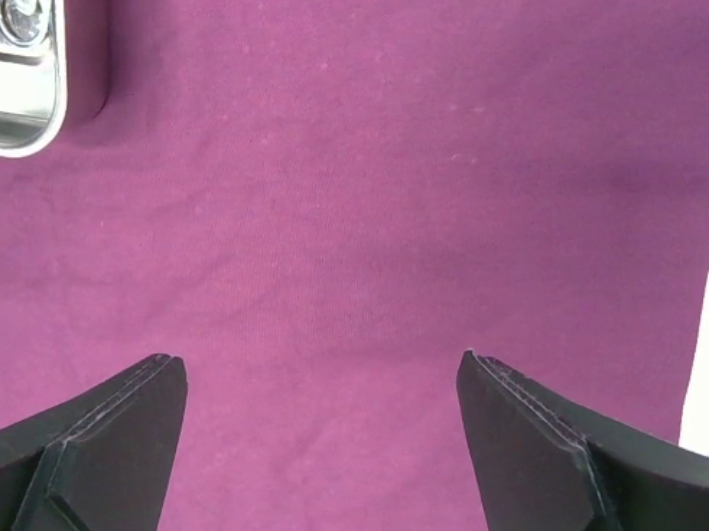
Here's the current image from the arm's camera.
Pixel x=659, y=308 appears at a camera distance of 24.2 cm.
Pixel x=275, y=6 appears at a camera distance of 23.1 cm.
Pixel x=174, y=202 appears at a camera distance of 26.6 cm.
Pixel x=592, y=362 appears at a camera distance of 25.4 cm.
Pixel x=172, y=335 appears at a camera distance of 29.0 cm.
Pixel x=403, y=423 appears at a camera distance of 28.2 cm.
